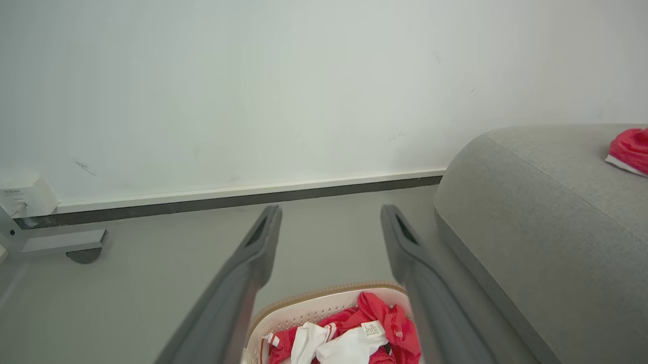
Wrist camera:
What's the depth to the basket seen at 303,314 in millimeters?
413
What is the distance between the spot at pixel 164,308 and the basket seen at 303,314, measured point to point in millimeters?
323
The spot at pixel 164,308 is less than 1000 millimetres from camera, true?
Yes.
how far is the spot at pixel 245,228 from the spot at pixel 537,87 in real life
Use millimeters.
1033
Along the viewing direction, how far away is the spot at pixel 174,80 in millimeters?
528
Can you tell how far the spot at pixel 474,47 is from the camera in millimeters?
648
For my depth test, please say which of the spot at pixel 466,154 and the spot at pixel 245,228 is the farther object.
spot at pixel 245,228
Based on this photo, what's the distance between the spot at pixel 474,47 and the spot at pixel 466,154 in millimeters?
325
